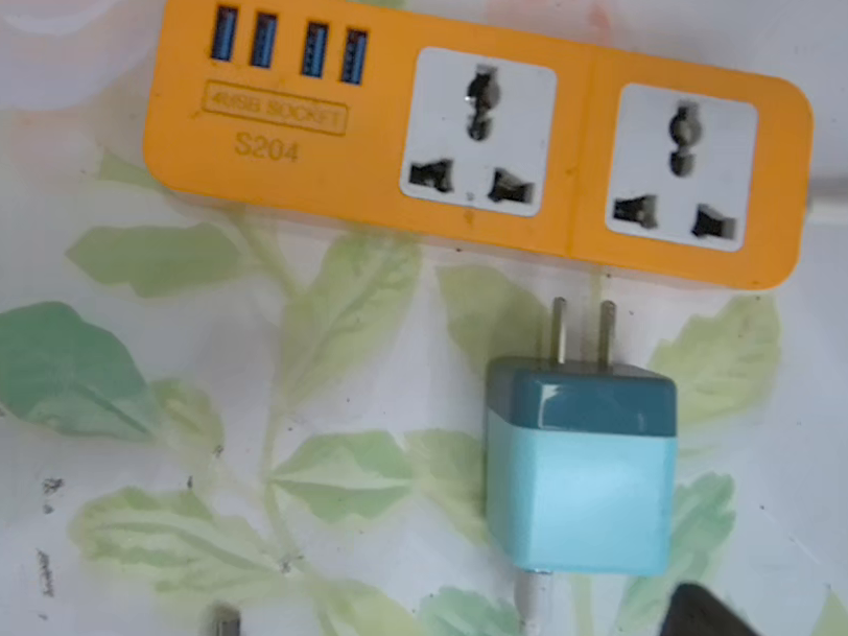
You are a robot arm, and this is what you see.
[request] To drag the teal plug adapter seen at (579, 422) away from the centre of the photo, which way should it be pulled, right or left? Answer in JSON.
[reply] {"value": "right"}
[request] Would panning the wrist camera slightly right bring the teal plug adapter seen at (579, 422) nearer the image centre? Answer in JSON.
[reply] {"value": "yes"}
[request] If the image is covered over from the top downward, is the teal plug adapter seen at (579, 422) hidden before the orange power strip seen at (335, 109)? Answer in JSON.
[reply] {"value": "no"}
